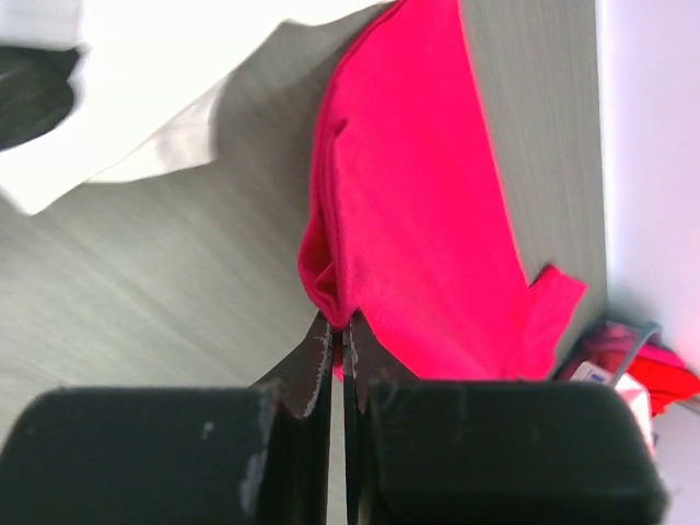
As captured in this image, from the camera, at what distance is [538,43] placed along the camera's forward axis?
38.0cm

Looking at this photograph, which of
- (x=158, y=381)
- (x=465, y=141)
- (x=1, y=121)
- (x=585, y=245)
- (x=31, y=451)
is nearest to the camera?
(x=31, y=451)

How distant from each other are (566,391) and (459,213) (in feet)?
1.19

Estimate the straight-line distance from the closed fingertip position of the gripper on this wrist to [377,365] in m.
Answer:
0.06

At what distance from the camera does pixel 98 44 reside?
0.15m

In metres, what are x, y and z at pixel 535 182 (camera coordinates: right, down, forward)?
(0.197, -0.089, 0.458)

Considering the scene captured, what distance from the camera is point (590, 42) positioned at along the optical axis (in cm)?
42.9

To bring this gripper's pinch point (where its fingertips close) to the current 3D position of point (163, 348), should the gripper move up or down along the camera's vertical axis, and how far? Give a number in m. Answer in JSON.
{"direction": "down", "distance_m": 0.033}

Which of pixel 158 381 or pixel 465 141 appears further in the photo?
pixel 465 141

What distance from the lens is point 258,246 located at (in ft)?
0.91

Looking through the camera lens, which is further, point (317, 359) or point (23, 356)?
point (23, 356)

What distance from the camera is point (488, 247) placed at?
43.2cm

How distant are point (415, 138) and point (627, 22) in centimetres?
27.6

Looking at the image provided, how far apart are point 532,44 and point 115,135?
35.9 cm

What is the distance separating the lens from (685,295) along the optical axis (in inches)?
24.52

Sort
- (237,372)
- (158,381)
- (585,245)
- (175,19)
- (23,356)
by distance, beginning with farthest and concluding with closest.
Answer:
(585,245) → (237,372) → (158,381) → (23,356) → (175,19)

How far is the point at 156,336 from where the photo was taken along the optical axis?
10.08 inches

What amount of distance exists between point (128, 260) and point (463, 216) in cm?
27.6

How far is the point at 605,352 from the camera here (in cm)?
68.4

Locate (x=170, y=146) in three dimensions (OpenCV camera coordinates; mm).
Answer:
(-85, -56, 201)

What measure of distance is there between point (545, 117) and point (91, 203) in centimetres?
40.6

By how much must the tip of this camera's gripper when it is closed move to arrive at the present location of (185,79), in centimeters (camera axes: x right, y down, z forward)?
(-6.4, -9.4, 2.5)

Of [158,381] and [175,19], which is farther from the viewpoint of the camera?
[158,381]

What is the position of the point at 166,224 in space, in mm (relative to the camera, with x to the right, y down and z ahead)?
(-102, -22, 237)

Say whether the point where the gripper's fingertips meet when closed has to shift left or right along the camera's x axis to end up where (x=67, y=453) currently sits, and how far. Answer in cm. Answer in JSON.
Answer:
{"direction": "left", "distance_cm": 1.7}

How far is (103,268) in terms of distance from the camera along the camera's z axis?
0.23m

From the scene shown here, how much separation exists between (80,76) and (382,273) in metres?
0.23
